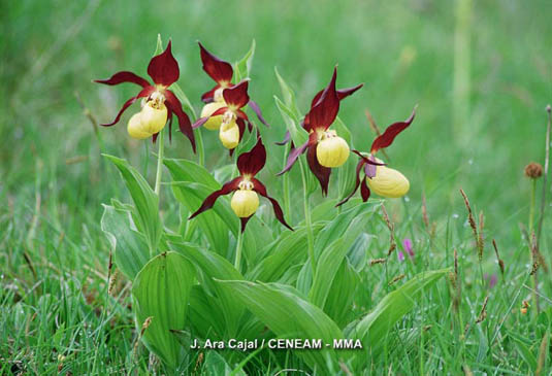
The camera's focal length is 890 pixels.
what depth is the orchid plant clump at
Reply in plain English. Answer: Roughly 64.3 centimeters from the viewpoint.
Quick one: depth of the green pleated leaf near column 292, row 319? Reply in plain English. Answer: The camera is 62.1 centimeters from the green pleated leaf near column 292, row 319.
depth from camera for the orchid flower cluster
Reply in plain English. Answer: It's 65.4 centimeters away.
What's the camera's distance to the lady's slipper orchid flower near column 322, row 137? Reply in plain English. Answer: Depth: 61.4 centimeters.
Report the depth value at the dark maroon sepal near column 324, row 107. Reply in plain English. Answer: I'd say 60.9 centimeters.
